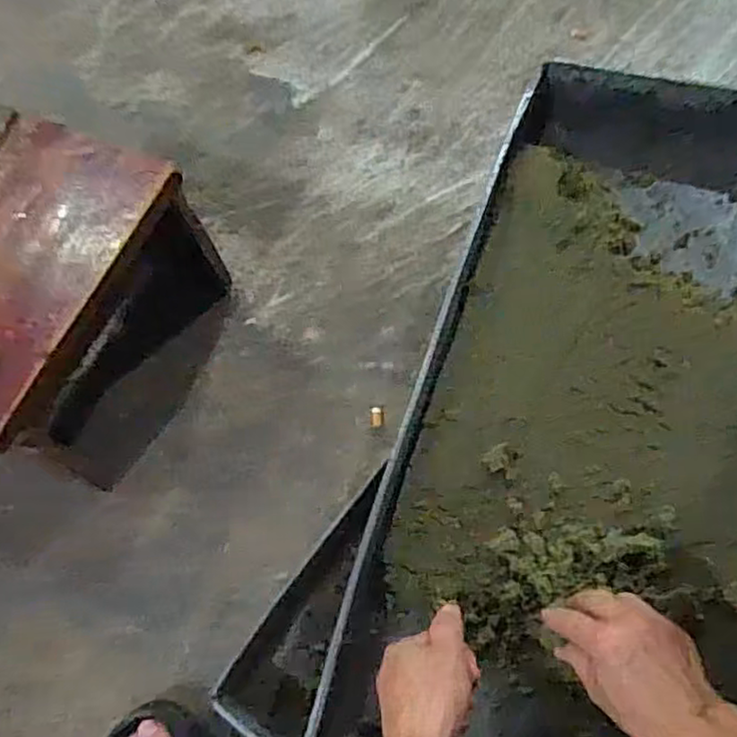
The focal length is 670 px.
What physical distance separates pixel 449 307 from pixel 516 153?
0.207m

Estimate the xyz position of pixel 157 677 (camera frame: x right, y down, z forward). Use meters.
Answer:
(-0.212, 0.319, 0.670)

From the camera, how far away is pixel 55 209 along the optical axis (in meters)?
0.707

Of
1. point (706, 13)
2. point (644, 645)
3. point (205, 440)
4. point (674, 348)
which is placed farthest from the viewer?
point (706, 13)

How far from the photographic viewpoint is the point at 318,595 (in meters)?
0.655

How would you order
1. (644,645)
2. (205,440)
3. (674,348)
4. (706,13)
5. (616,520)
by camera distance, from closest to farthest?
1. (644,645)
2. (616,520)
3. (674,348)
4. (205,440)
5. (706,13)

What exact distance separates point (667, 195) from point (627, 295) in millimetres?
154

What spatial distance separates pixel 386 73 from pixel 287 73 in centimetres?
13.8

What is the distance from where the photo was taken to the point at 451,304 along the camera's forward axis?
0.658 metres

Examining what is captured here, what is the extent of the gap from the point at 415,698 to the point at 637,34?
0.967 meters

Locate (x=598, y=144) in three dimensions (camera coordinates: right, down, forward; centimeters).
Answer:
(26.7, -24.7, 78.3)

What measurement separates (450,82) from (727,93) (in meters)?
0.388

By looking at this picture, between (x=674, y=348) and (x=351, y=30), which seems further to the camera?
(x=351, y=30)

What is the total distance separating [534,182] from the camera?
2.381 ft

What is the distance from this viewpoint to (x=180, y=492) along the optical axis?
0.751 m

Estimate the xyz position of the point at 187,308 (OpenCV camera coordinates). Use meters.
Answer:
(-0.208, -0.062, 0.844)

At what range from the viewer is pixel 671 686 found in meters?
0.382

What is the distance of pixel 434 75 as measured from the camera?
0.998 meters

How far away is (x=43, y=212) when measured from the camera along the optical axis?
2.322 ft

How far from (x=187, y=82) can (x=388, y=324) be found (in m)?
0.484

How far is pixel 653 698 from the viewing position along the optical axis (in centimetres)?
38.3

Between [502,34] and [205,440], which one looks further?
[502,34]

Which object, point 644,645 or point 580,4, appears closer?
point 644,645
